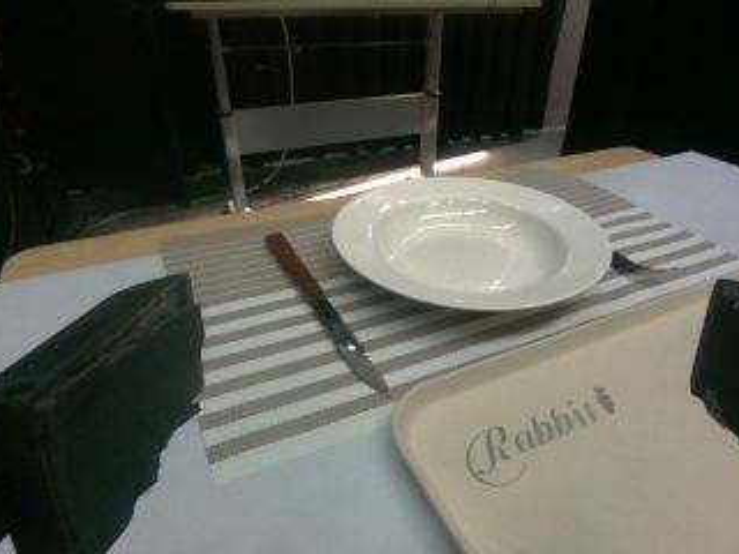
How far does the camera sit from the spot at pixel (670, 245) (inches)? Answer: About 17.2 in.
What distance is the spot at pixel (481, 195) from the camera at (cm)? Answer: About 46.1 cm.
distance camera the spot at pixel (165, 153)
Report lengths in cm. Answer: About 162.5 cm.
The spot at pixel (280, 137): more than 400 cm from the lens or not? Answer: No.
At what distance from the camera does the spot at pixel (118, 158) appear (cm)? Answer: About 171.2 cm.
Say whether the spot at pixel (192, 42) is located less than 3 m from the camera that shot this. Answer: Yes.
